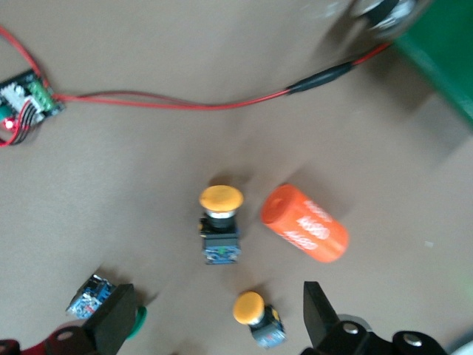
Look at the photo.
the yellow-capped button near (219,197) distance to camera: 26.2 cm
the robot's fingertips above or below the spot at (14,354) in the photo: above
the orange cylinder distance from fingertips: 11.1 cm
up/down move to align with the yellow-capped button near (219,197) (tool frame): up: 3.8 cm
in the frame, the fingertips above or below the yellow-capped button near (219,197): below
